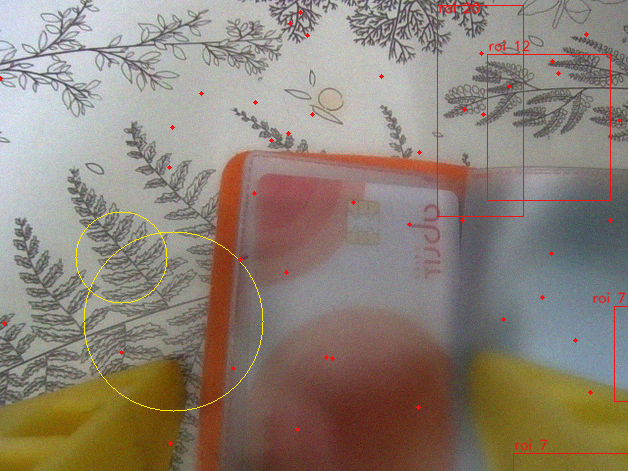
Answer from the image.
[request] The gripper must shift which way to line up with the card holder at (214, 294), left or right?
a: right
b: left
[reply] b
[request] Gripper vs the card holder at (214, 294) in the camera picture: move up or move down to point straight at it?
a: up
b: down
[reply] a
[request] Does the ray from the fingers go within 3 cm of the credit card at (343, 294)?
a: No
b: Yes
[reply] b
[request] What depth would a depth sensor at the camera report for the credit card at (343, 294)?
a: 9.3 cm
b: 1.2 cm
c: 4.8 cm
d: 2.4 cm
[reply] a
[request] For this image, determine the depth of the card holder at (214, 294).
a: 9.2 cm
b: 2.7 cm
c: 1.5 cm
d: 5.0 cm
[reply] a
